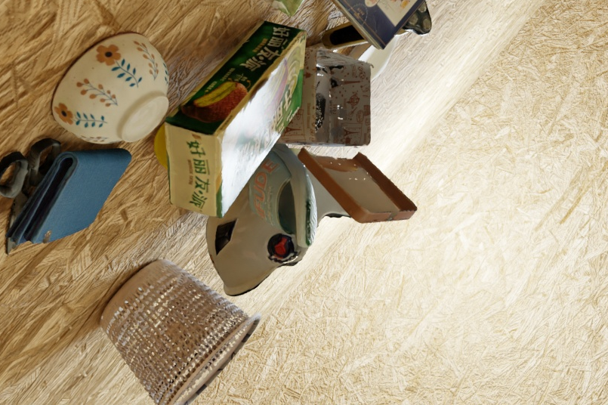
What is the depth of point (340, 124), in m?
0.90
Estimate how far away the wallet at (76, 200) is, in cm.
70.6
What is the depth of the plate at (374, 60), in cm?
127.4
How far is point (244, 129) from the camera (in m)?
0.75
